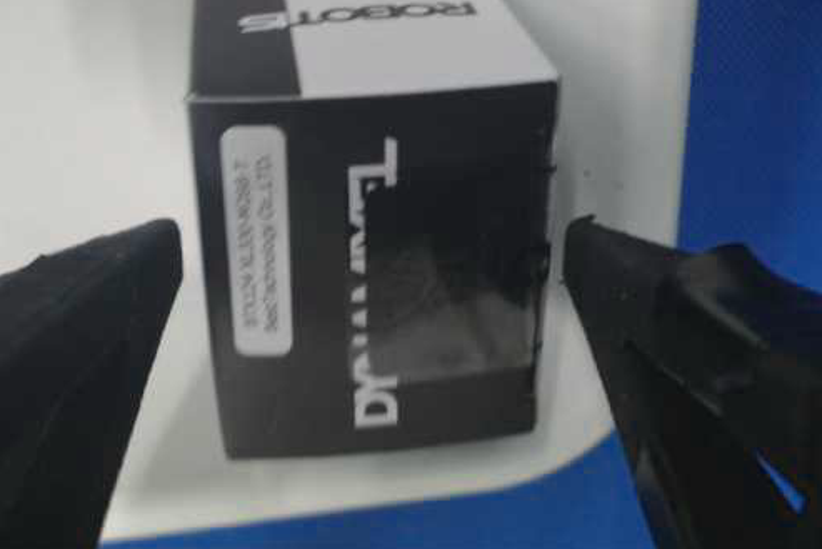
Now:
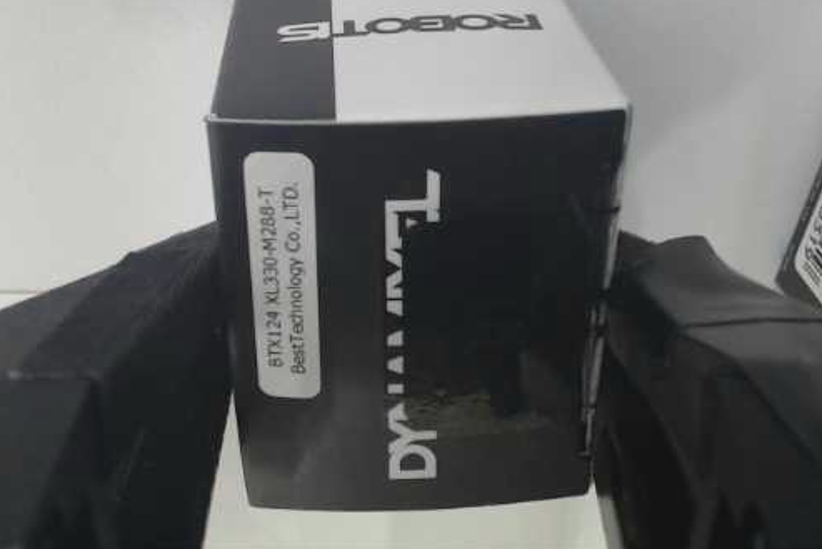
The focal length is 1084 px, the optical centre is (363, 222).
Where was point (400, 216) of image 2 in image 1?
moved
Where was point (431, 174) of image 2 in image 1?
moved
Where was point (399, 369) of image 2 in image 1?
moved
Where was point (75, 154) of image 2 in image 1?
out of view
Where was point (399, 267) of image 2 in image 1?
moved
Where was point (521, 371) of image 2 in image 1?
moved
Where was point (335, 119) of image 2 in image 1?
moved
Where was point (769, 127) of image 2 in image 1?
out of view
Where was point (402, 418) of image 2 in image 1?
moved
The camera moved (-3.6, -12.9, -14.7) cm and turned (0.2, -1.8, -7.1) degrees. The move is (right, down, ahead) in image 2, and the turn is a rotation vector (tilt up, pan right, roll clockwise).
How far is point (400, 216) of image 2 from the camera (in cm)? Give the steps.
Same point in image 1: it moved, so can't triangulate
Depth ≈ 12.2 cm
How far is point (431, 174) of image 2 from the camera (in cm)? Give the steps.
Same point in image 1: it moved, so can't triangulate
Depth ≈ 12.0 cm
